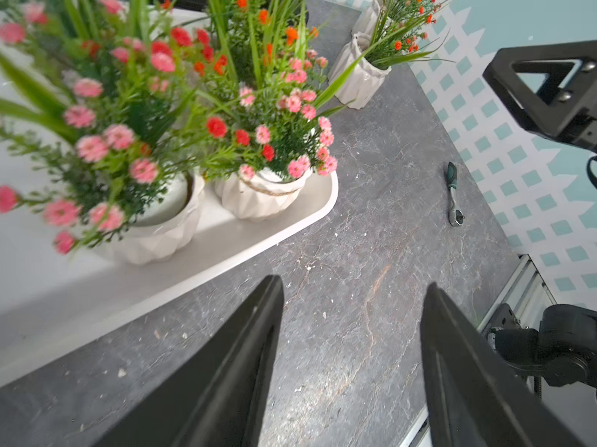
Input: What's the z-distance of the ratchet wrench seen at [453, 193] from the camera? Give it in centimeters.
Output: 51.3 centimeters
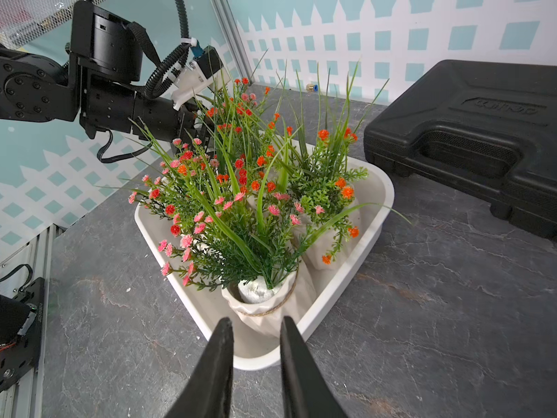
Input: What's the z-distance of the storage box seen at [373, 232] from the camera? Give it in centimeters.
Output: 23.3 centimeters
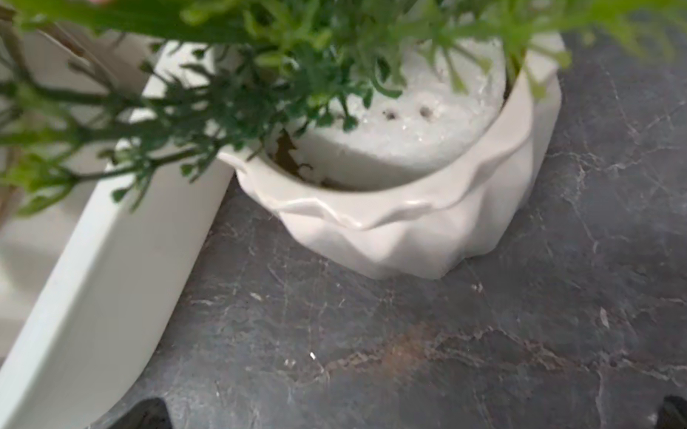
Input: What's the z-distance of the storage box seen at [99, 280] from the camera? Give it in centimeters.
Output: 12.8 centimeters
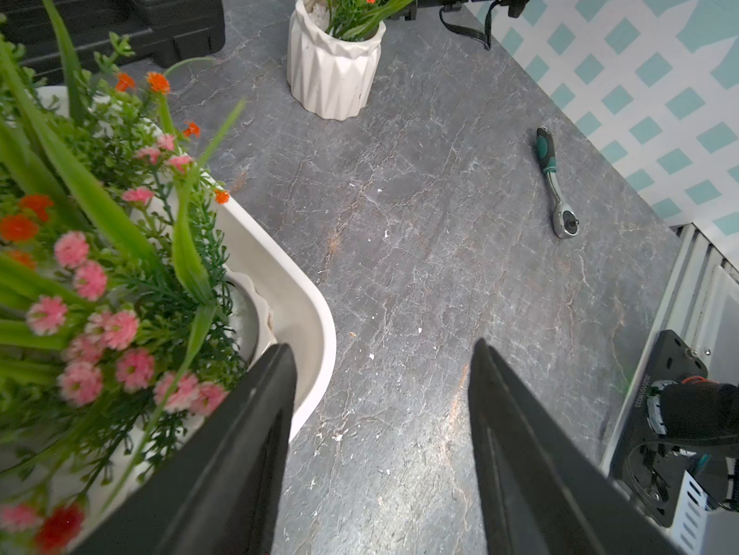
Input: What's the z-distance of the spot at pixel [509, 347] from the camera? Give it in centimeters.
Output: 31.8 centimeters
